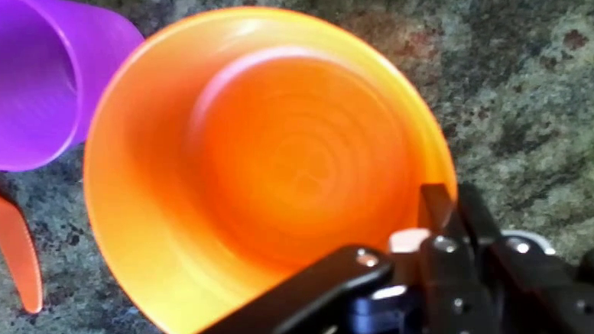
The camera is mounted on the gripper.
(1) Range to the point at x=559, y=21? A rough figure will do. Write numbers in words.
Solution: Twenty-six centimetres
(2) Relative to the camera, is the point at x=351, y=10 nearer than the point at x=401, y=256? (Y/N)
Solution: N
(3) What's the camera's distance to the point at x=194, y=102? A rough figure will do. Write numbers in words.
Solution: Twenty centimetres
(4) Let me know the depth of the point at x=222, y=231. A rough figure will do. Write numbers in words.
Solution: Twenty-three centimetres
